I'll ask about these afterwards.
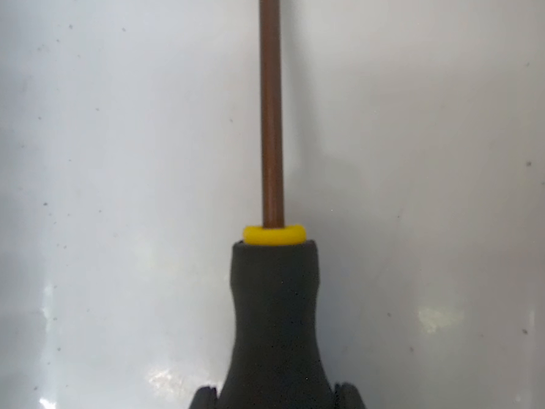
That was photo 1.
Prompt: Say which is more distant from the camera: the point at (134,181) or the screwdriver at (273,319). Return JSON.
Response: {"answer": "point at (134,181)"}

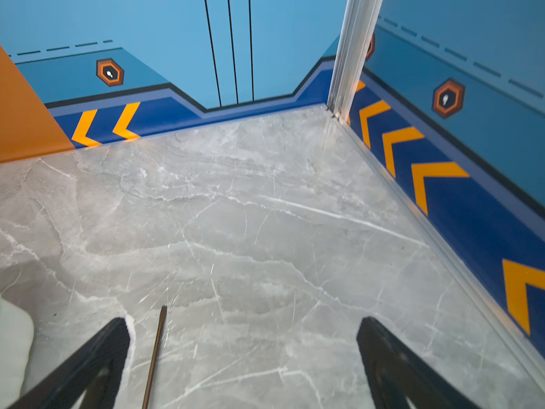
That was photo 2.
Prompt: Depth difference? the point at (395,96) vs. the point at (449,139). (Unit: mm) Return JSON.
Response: {"answer_mm": 71}

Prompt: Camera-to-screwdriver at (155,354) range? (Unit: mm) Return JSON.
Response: {"answer_mm": 226}

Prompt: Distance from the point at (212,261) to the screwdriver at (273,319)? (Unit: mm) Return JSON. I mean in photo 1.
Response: {"answer_mm": 31}

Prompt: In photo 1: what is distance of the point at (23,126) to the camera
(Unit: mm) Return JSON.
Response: {"answer_mm": 108}

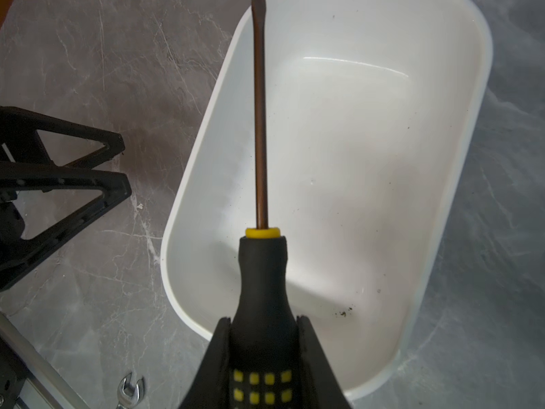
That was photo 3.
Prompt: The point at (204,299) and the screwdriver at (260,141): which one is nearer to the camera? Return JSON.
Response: {"answer": "screwdriver at (260,141)"}

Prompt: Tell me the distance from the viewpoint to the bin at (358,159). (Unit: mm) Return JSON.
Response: {"answer_mm": 203}

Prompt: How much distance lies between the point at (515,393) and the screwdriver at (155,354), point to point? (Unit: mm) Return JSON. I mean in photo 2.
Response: {"answer_mm": 336}

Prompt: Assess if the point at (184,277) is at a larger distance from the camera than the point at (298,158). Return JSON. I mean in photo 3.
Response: {"answer": false}

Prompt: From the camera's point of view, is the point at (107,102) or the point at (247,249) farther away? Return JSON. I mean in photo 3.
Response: {"answer": "point at (107,102)"}

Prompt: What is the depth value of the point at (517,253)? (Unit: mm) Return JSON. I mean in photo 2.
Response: {"answer_mm": 299}

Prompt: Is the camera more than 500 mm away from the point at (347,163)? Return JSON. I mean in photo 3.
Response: {"answer": false}

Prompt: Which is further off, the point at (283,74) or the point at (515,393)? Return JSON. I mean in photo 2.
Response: {"answer": "point at (283,74)"}

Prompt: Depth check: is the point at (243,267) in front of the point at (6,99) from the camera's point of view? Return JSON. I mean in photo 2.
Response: {"answer": true}

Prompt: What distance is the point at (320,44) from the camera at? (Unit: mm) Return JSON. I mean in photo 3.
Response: {"answer_mm": 204}

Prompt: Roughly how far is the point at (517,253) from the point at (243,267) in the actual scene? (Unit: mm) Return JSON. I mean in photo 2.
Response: {"answer_mm": 320}

